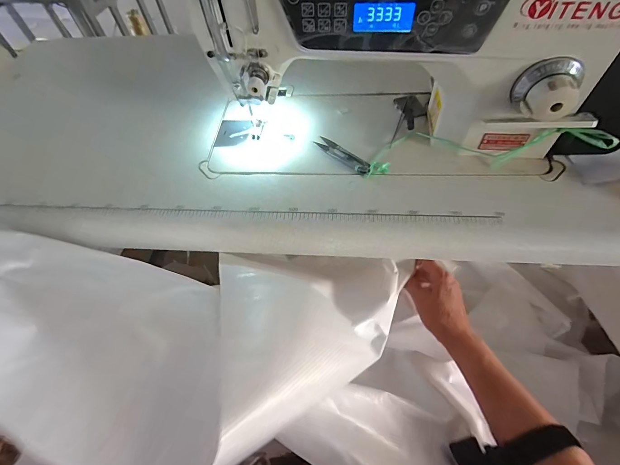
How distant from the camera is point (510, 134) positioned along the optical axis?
0.406 meters

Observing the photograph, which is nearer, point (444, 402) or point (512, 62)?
point (512, 62)

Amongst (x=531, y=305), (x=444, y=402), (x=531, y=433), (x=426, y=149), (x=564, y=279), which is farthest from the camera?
(x=564, y=279)

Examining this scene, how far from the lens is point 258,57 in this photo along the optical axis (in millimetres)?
366

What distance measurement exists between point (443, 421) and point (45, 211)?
536 mm

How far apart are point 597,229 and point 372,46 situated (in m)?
0.320

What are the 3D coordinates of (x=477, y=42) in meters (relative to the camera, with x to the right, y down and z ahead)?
(0.163, -0.185, 0.318)

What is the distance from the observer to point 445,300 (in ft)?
1.345

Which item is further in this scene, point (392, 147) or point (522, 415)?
point (392, 147)

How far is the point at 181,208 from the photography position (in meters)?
0.427

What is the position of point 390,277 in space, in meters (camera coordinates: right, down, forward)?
(0.101, 0.057, 0.412)

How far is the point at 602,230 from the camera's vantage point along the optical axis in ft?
1.197

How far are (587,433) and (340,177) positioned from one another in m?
0.549

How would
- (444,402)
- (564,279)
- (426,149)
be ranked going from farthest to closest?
(564,279) > (426,149) > (444,402)

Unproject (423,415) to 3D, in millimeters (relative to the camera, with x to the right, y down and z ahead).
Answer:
(121, 194, 347)

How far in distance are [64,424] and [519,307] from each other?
2.150 ft

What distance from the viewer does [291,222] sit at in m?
0.407

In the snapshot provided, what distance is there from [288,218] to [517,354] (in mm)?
489

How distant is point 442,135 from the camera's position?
43.9 cm

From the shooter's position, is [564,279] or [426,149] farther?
[564,279]

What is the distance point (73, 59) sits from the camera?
0.682 m

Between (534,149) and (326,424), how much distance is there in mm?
412

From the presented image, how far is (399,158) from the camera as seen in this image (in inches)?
17.73
